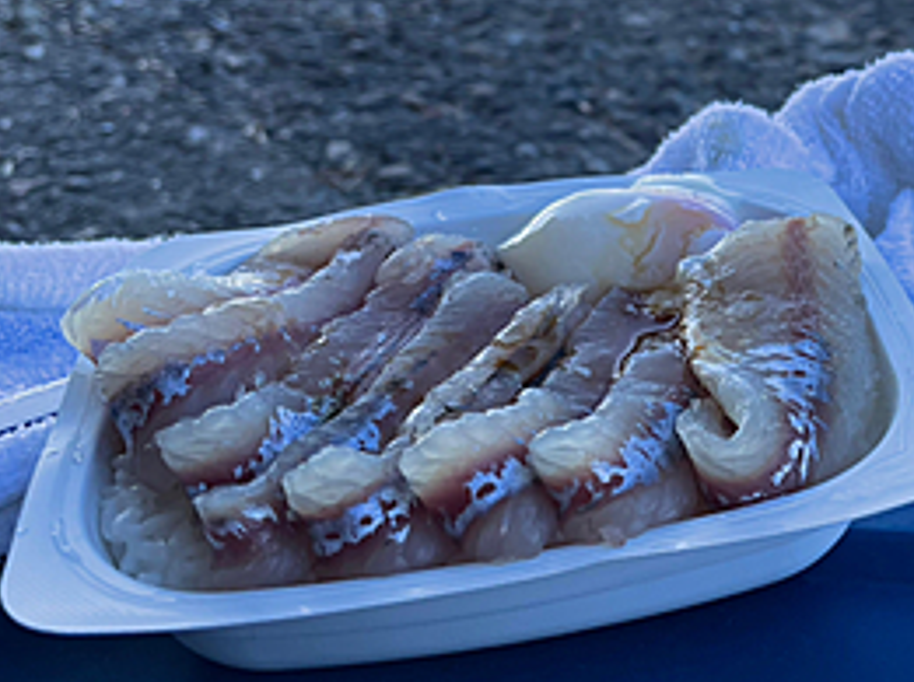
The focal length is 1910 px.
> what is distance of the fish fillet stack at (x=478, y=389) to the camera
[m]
0.356 m.
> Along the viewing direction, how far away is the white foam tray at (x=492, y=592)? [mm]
326 mm.
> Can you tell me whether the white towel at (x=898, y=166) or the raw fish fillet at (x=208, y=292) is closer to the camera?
The raw fish fillet.
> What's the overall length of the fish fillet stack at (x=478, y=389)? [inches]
5.6 in.
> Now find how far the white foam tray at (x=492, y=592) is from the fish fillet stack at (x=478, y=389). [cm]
4.3 cm.
